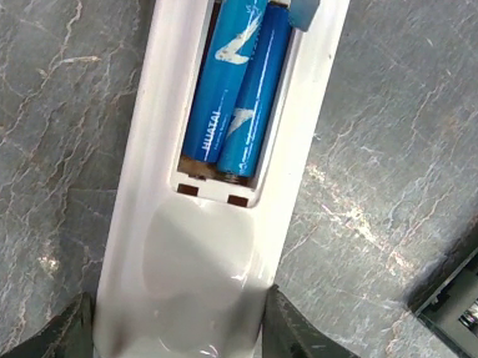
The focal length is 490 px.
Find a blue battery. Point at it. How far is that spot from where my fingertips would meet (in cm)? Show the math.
Where the fingertips would meet: at (180, 307), depth ~ 14.9 cm
Blue battery: at (243, 5), depth ~ 11.7 cm
Ahead = object depth - fingertip depth = 11.7 - 14.9 = -3.2 cm
Right of the fingertips ~ 1.6 cm
Down from the fingertips ~ -7.6 cm
Straight-line distance = sqrt(ahead**2 + right**2 + down**2) = sqrt((-3.2)**2 + 1.6**2 + (-7.6)**2) = 8.4 cm
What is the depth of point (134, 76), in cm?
14.0
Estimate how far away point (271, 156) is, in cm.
12.8
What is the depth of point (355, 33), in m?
0.143
